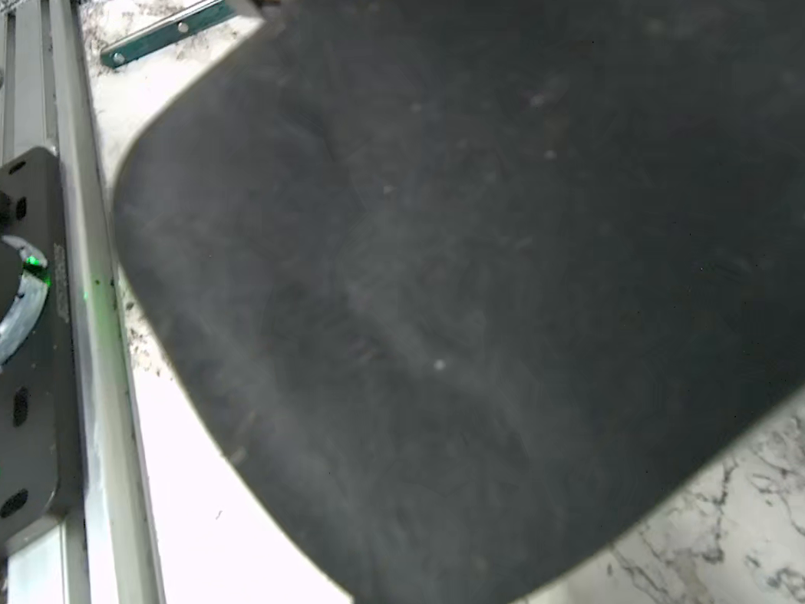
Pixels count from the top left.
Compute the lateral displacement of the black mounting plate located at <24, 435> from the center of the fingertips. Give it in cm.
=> 15.1 centimeters to the left.
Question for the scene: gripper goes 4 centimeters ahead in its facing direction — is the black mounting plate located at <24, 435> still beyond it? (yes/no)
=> Yes.
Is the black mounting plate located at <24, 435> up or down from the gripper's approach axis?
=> Down.
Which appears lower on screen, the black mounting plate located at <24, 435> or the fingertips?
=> The fingertips.
